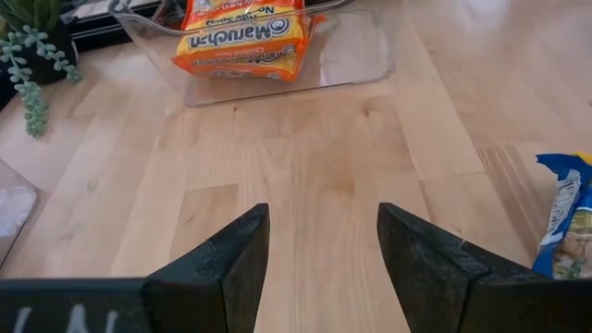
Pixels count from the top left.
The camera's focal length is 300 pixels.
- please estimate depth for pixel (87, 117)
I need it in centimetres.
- ~34.3cm.
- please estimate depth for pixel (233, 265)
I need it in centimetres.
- ~6.5cm.
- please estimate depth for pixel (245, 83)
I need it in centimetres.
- ~29.9cm.
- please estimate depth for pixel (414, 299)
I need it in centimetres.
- ~8.1cm.
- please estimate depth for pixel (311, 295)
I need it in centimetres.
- ~18.3cm.
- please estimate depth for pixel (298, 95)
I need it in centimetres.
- ~29.7cm.
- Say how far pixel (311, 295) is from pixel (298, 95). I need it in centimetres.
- ~18.9cm.
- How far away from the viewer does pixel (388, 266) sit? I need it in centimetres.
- ~9.7cm.
